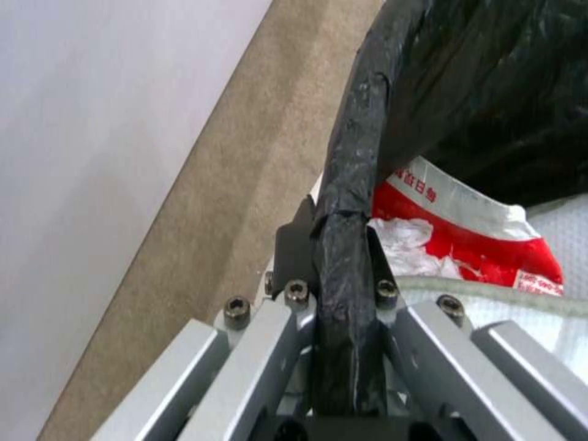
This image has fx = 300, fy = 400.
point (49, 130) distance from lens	28 cm
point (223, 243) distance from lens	52 cm
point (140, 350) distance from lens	44 cm
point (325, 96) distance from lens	70 cm
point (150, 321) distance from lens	46 cm
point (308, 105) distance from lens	68 cm
